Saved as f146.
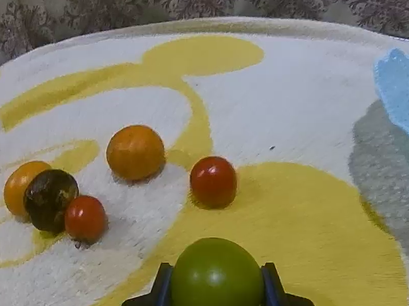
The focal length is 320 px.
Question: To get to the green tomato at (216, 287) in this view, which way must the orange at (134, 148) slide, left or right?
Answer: right

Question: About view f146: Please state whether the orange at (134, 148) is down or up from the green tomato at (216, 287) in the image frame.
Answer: up

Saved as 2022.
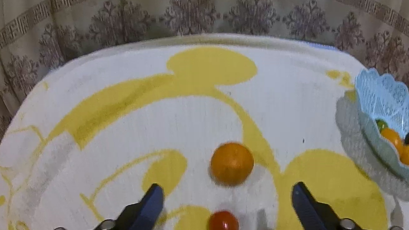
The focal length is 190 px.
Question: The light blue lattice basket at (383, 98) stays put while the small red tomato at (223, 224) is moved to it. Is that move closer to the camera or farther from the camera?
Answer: farther

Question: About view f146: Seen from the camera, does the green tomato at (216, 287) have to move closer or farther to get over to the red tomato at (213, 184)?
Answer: farther

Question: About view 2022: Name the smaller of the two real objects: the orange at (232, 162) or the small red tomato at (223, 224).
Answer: the small red tomato

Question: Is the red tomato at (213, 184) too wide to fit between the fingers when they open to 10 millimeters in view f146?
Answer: yes

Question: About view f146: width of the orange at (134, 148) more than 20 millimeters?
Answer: yes

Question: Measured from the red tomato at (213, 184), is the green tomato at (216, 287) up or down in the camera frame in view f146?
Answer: down

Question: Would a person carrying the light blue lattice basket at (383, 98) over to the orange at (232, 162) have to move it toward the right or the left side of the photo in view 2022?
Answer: left

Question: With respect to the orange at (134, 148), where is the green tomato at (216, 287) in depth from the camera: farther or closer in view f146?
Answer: closer

